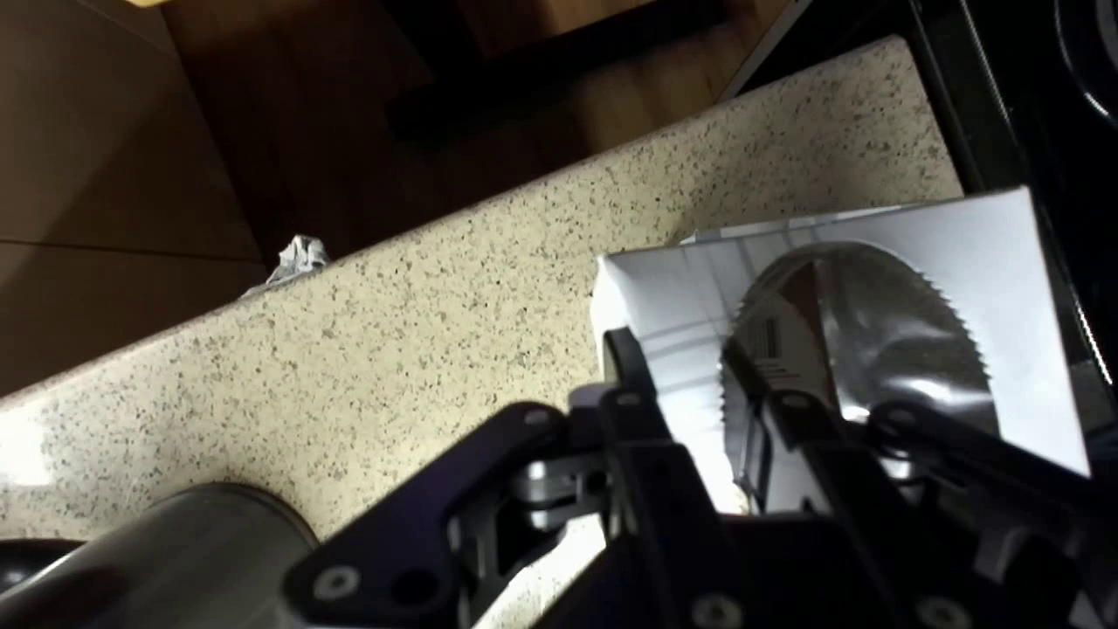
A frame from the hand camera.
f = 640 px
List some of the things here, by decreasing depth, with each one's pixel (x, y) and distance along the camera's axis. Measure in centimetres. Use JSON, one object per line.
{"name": "crumpled white plastic", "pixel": [305, 254], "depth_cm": 53.9}
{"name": "black stove", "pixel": [1020, 92], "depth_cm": 37.9}
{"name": "white cardboard box", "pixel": [983, 253], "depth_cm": 16.5}

